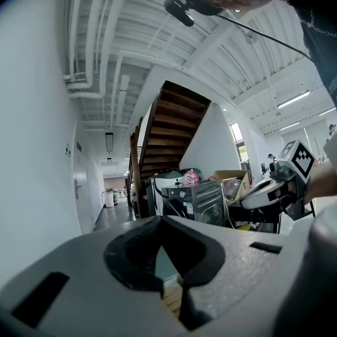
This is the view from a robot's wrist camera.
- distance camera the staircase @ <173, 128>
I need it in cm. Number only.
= 225.9
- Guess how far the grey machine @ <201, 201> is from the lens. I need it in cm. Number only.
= 92.5
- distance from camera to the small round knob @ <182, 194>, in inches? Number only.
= 38.3
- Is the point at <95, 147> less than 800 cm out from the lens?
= yes
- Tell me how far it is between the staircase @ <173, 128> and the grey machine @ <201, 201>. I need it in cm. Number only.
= 184.4
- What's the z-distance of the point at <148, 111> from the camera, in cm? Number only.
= 197.3
